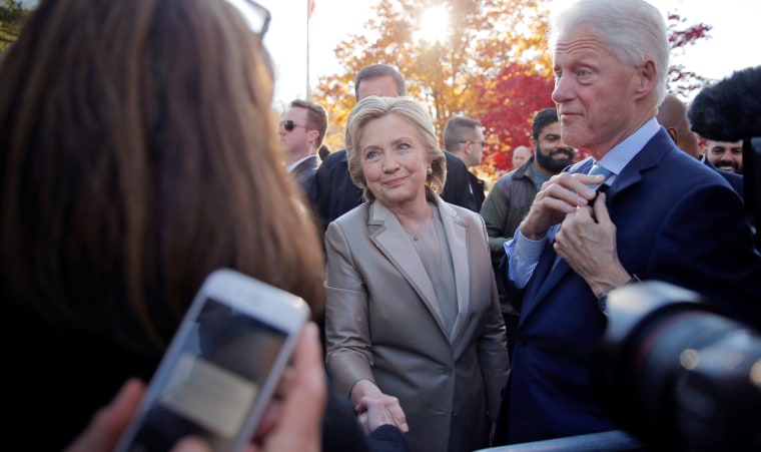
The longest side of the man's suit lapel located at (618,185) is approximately 0.51 meters.
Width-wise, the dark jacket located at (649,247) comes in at 0.48 meters.
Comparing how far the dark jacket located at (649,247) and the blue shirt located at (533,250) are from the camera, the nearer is the dark jacket.
